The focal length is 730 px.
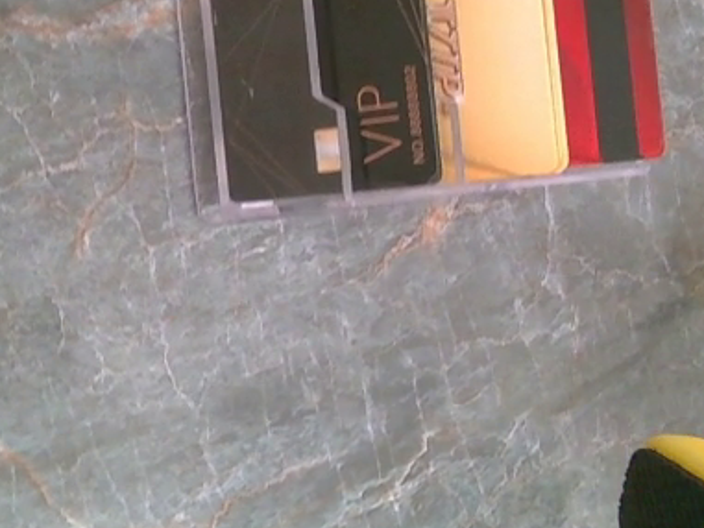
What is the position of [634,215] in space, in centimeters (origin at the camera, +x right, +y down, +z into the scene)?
(12.2, -2.2, 33.2)

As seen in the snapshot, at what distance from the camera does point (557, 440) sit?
29.9 centimetres

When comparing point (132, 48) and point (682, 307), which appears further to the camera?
point (682, 307)

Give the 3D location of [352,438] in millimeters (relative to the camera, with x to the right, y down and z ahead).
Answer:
(-1, 55, 236)

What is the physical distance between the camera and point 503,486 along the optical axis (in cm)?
28.0

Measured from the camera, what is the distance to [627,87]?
0.216 m

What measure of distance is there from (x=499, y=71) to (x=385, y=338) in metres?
0.094

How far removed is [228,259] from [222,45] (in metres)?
0.060

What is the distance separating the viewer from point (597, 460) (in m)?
0.315

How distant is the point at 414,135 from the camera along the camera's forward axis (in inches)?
7.30

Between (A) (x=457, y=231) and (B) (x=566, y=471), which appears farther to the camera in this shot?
(B) (x=566, y=471)

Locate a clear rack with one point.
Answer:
[209,189]

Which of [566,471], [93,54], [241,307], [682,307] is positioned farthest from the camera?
[682,307]

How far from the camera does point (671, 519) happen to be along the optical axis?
9.2cm

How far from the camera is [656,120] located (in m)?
0.217

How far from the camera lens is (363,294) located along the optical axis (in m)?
0.238

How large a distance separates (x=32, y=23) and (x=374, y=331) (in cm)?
13.9

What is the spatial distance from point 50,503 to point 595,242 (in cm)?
23.2
